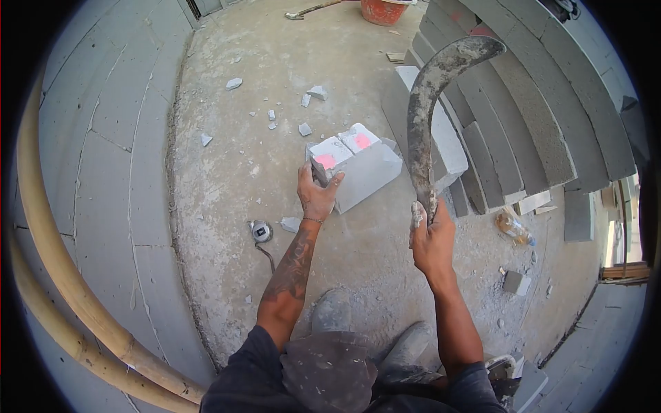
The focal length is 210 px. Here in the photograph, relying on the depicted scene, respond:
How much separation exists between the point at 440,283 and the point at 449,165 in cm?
27.4

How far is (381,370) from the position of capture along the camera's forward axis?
1.477 feet

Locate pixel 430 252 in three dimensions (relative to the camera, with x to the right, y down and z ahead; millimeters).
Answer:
(135, 55, 269)

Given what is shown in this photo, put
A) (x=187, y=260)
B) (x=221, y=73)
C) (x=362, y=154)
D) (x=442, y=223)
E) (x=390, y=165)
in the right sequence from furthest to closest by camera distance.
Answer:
(x=221, y=73) > (x=187, y=260) > (x=390, y=165) > (x=362, y=154) > (x=442, y=223)

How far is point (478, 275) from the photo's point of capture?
561 mm

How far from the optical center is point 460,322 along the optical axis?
253 mm

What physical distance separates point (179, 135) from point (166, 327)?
0.682 m

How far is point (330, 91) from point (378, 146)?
1.207 ft

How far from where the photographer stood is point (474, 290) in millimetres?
555

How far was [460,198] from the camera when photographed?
1.939ft

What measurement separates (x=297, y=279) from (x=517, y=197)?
0.549 metres

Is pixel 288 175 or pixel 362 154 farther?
pixel 288 175

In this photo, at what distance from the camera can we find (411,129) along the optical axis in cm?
27.8

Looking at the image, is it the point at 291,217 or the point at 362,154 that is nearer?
the point at 362,154

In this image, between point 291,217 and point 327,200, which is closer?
point 327,200

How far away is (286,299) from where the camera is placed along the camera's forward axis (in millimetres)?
350

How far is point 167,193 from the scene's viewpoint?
0.572m

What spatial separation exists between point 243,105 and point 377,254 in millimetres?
676

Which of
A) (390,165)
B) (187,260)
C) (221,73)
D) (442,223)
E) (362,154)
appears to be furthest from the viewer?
(221,73)

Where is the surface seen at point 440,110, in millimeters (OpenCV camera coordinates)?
(267, -256, 432)

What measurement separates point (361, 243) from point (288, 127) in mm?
424

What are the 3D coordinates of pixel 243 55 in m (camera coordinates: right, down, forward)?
(-0.385, -0.681, 0.665)

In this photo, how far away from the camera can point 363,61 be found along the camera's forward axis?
0.660 metres
